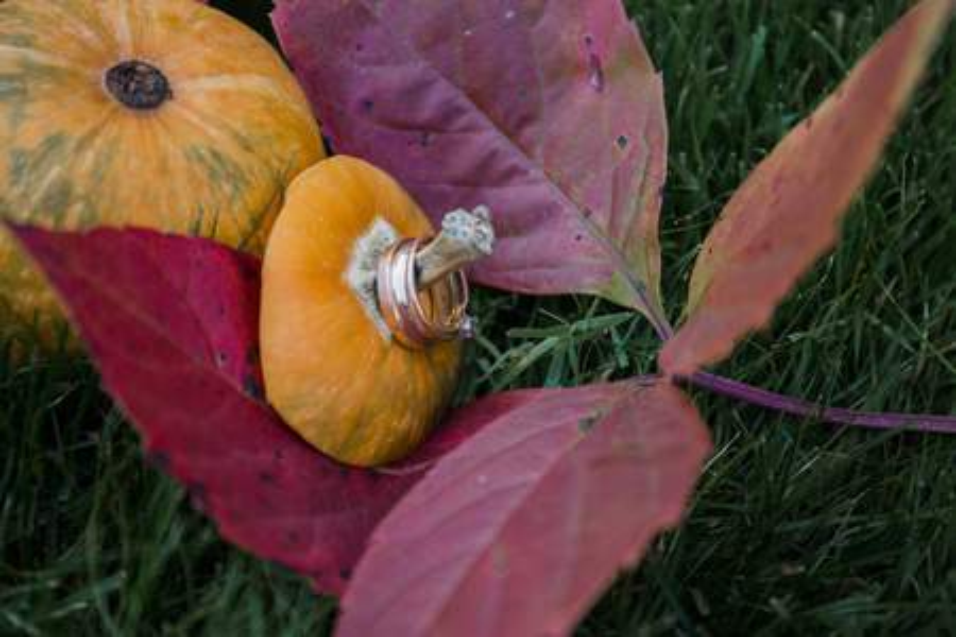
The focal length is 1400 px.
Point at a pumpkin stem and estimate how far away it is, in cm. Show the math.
Position in the image: (455, 247)
Opposite edges: (417, 281), (489, 215)
Apparent size = √((489 - 417)² + (281 - 215)²) = 98 px
Real size ≈ 1.8 cm
Depth = focal length × real size / apparent size = 1400 × 1.8 / 98 = 25.7 cm
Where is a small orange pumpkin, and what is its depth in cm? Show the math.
Position in the image: (347, 315)
Opposite edges: (340, 156), (366, 466)
Apparent size = √((366 - 340)² + (466 - 156)²) = 311 px
Real size ≈ 5.9 cm
Depth = focal length × real size / apparent size = 1400 × 5.9 / 311 = 26.6 cm
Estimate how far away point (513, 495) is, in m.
0.233
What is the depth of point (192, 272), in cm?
24.9
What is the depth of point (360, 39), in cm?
30.2
